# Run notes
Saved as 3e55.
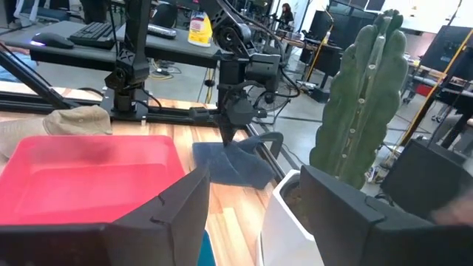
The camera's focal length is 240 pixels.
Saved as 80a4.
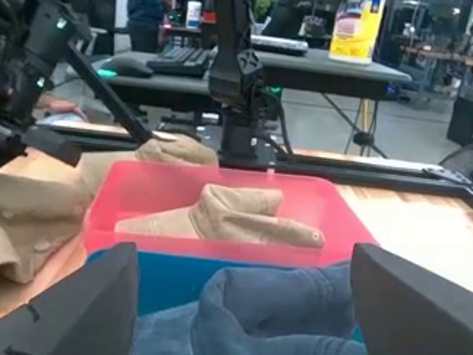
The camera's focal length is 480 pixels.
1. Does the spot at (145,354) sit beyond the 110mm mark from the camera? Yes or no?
Yes
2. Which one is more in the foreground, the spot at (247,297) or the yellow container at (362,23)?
spot at (247,297)
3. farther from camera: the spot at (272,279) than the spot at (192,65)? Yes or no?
No
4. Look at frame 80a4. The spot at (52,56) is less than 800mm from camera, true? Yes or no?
Yes
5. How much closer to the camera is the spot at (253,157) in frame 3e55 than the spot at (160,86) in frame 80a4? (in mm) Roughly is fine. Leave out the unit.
553
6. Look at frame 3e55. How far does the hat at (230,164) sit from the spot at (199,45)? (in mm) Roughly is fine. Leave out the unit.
747
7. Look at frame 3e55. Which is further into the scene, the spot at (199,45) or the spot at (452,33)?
spot at (452,33)
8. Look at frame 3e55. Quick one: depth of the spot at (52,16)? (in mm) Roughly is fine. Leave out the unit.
3590
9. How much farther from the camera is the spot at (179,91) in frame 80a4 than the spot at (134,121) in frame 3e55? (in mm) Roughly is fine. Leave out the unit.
436
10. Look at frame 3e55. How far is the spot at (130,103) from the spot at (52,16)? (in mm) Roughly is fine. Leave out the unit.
4219
